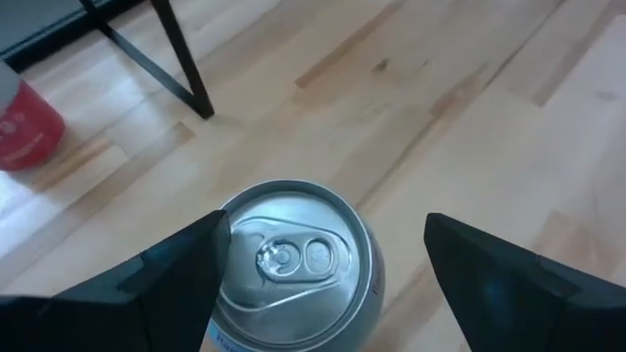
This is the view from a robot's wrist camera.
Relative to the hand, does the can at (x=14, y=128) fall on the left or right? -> Easy: left.
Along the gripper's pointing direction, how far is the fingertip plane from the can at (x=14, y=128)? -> About 5.8 inches along the axis.
